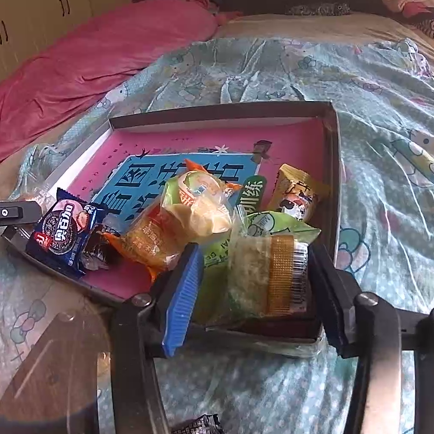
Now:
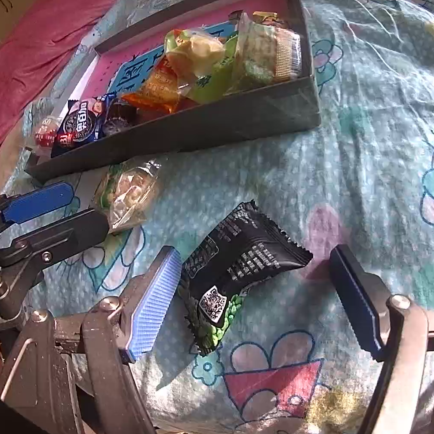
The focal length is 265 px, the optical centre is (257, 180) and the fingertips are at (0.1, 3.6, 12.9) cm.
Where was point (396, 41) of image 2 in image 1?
out of view
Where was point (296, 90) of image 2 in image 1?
[289, 345]
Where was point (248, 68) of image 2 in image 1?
[235, 297]
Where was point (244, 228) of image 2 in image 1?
out of view
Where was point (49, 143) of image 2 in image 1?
[26, 233]
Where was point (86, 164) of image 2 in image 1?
[58, 280]
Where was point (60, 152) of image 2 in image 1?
[34, 251]
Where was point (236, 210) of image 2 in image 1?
[196, 423]
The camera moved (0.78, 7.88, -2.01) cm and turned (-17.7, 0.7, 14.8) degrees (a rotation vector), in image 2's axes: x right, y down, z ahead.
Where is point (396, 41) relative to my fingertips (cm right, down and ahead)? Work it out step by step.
Same point in image 1: out of view, so can't triangulate
Depth ≈ 17.1 cm
Right of the camera ≈ 11.3 cm
Down from the camera ≈ -11.4 cm
Offset = (right, down, depth) − fingertips = (11.3, -11.4, 17.1) − (0.1, 3.6, 12.9) = (11.2, -15.0, 4.2) cm
Between the fingers? no
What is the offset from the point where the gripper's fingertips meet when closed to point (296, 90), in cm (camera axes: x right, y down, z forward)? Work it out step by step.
Same point in image 1: (289, 345)
Lens distortion: too large to triangulate
Depth ≈ 13.3 cm
Right of the camera ≈ 2.1 cm
Down from the camera ≈ -4.7 cm
Offset = (right, down, depth) − fingertips = (2.1, -4.7, 13.3) − (0.1, 3.6, 12.9) = (2.0, -8.3, 0.4) cm
Between the fingers? no
